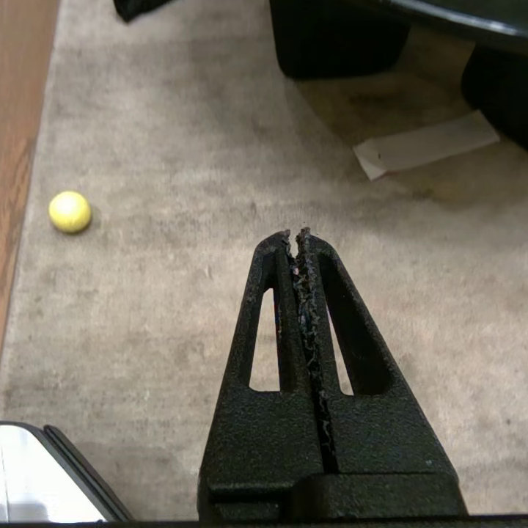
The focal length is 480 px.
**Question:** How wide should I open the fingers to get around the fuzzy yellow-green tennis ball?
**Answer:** roughly 2.5 in

